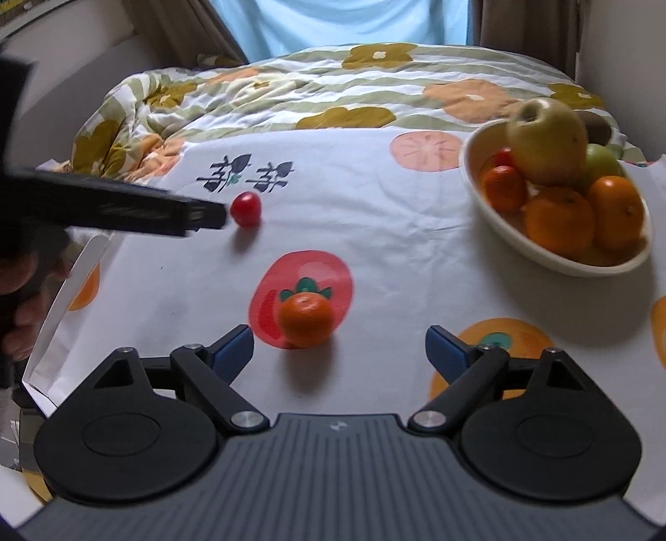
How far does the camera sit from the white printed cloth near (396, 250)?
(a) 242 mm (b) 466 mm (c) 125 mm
(a)

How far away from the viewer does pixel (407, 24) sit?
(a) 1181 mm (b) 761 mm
(a)

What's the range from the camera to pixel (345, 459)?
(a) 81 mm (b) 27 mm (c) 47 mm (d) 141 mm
(c)

